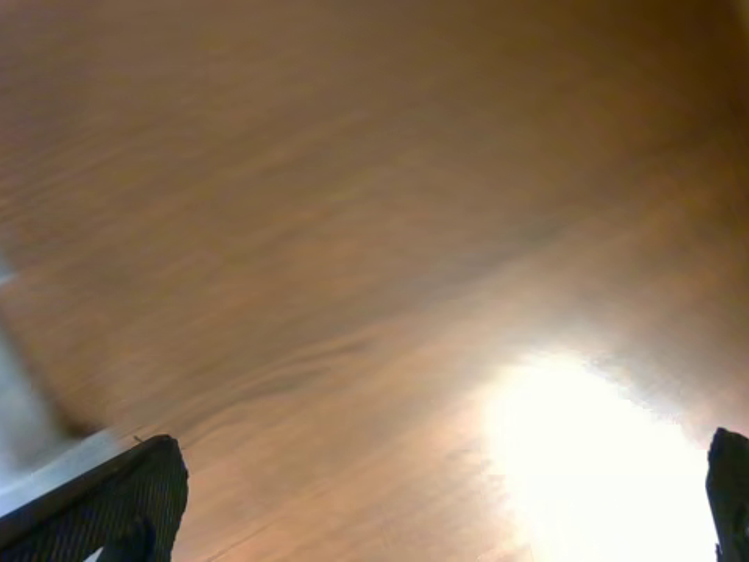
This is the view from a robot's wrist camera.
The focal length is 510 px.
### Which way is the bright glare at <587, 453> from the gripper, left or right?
Right.

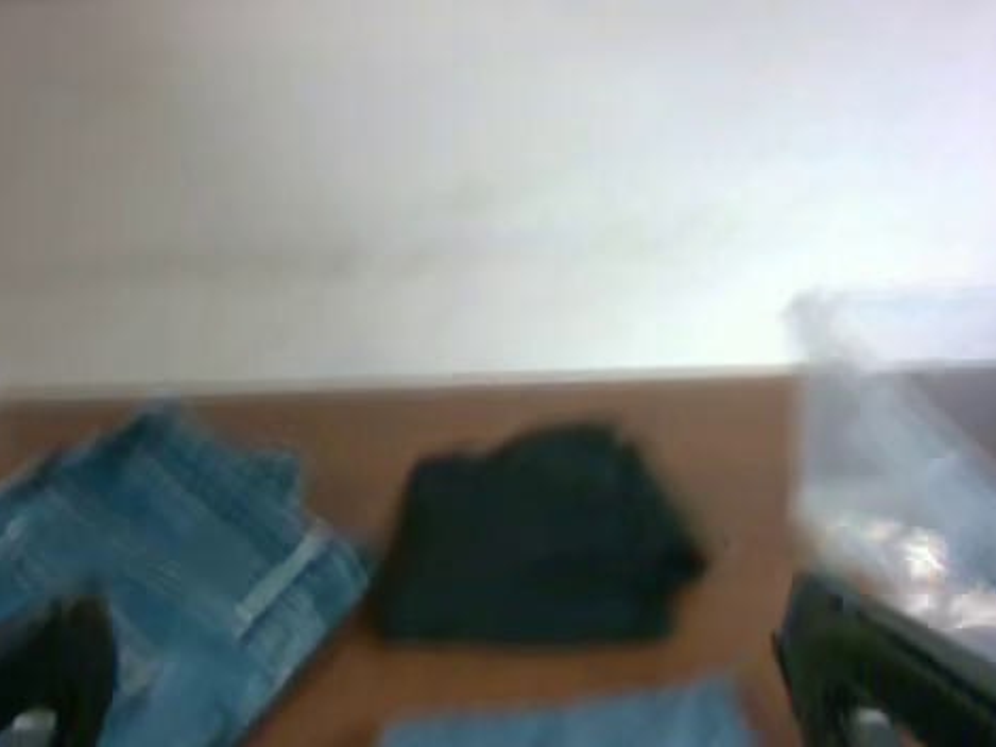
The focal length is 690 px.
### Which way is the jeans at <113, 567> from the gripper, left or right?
Left.

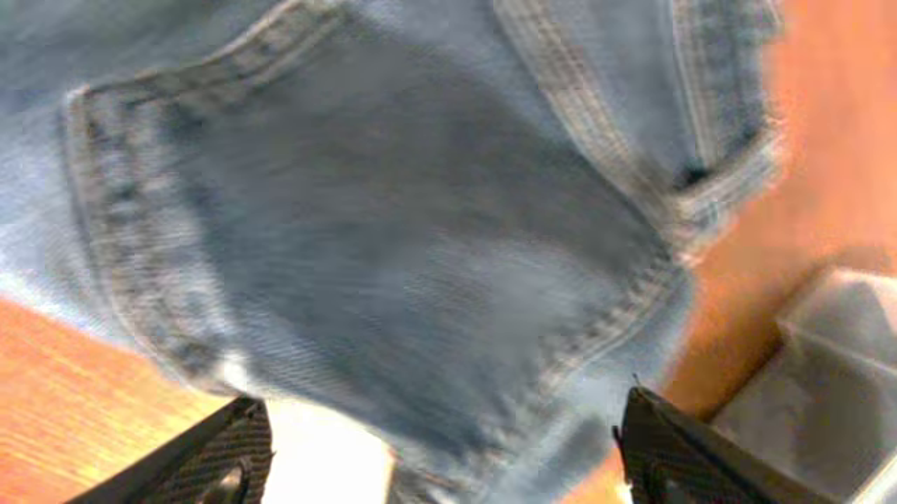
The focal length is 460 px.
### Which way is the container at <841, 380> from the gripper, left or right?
Right.

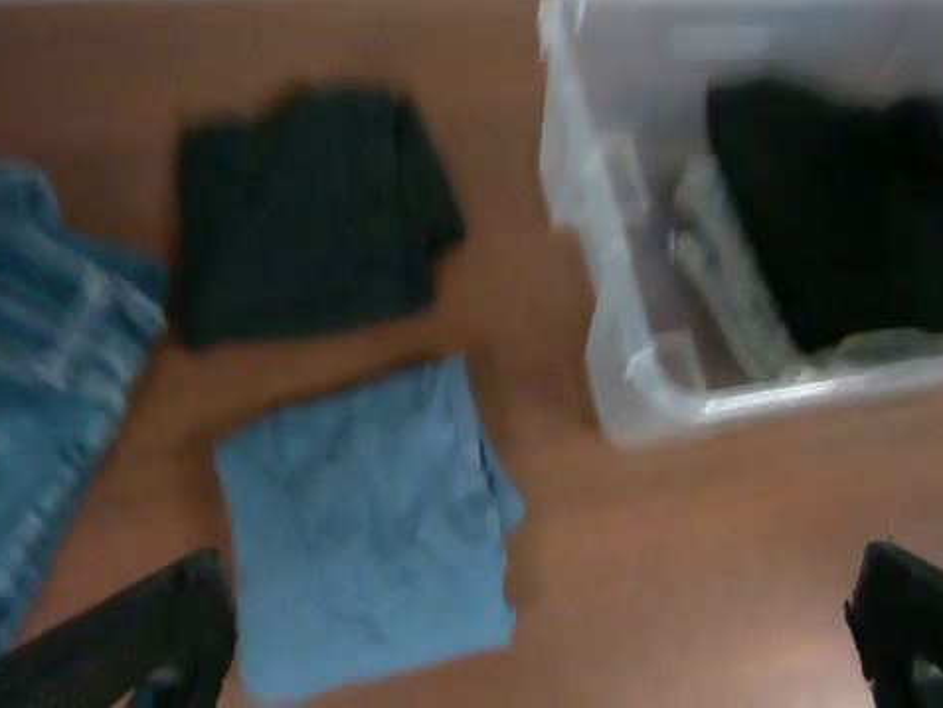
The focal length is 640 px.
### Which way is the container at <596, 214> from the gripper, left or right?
Right.

